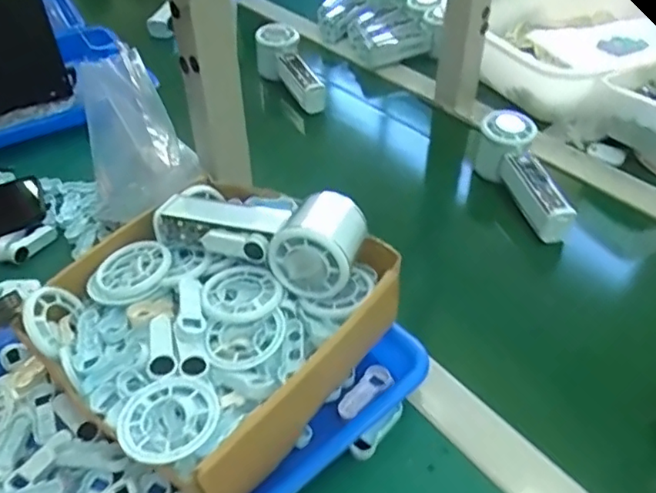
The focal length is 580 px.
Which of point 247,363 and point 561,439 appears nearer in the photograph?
point 247,363

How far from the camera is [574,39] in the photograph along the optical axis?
2.515 ft

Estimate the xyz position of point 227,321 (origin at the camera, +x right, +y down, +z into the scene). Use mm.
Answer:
(-69, 51, 399)

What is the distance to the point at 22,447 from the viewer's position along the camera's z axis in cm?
40.3

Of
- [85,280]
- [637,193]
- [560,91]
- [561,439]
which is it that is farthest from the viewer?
[561,439]

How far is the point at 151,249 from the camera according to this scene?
1.458 feet

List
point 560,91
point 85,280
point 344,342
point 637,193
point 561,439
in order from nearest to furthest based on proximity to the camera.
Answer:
point 344,342 < point 85,280 < point 637,193 < point 560,91 < point 561,439

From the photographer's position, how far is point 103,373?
1.272 feet

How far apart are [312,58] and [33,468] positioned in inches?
28.23

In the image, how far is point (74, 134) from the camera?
0.71 metres

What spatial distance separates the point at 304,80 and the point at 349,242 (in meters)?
0.37

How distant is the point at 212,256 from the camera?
440mm

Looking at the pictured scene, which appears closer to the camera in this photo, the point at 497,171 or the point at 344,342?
the point at 344,342

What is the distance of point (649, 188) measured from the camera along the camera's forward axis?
0.59 m

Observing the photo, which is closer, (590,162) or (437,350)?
(590,162)

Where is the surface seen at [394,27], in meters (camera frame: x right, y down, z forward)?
(0.094, -0.310, 0.829)

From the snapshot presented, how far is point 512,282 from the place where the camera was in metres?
0.96

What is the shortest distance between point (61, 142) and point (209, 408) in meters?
0.49

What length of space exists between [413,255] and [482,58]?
0.37 metres

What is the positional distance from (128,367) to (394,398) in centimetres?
18.1

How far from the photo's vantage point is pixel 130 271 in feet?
1.44

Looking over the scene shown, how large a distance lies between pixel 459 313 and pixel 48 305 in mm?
766

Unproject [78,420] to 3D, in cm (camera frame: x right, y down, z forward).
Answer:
(-18.0, 12.6, 42.3)
